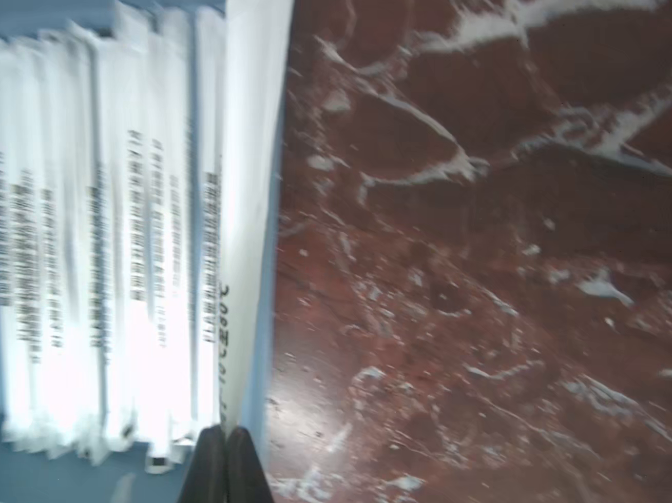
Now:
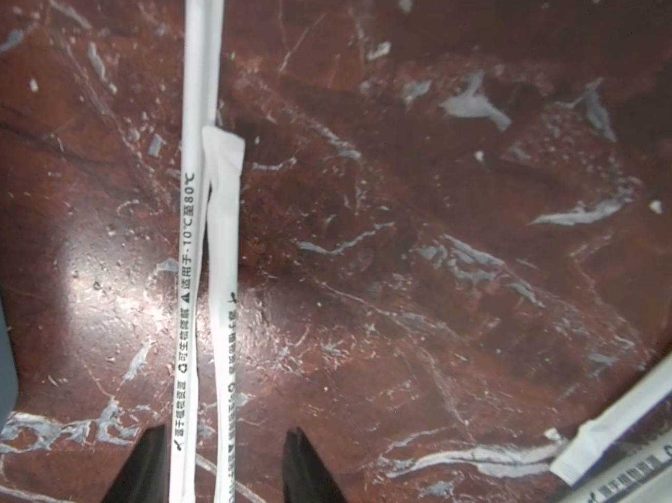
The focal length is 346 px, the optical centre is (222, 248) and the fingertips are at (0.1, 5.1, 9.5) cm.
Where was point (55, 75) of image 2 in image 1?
[317, 248]
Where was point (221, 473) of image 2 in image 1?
out of view
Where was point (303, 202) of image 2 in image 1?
[473, 340]
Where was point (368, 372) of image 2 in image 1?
[521, 476]
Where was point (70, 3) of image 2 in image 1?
[333, 211]
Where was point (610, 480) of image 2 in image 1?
out of view
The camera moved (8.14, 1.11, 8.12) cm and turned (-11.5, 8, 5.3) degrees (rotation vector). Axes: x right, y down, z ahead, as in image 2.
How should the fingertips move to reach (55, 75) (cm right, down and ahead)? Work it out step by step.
In image 1: (317, 248)
Lens distortion: small
Corrected for the turn = (317, 248) rotated by (11.5, -8, -5.3) degrees = (264, 172)
Disparity in x = 264 - 55 = 209 px
Pixels from centre = 264 - 222 = 42 px
Depth = (focal length · move right - pixels from centre · move ahead) / disparity = (346 · 8.14 - 42 · 8.12) / 209 = (2816.44 - 341.04) / 209 = 2475.4 / 209 = 11.8 cm
Right of the camera ≈ -5.8 cm
Down from the camera ≈ -5.5 cm
Offset = (right, down, depth) - fingertips = (-5.8, -5.5, 11.8) - (0.1, 5.1, 9.5) = (-5.9, -10.6, 2.3) cm
Between the fingers? no
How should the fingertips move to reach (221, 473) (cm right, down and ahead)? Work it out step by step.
In image 1: out of view, so can't triangulate
Depth ≈ 16.1 cm
Right of the camera ≈ -0.1 cm
Down from the camera ≈ 9.8 cm
Offset = (right, down, depth) - fingertips = (-0.1, 9.8, 16.1) - (0.1, 5.1, 9.5) = (-0.2, 4.7, 6.6) cm
Between the fingers? no
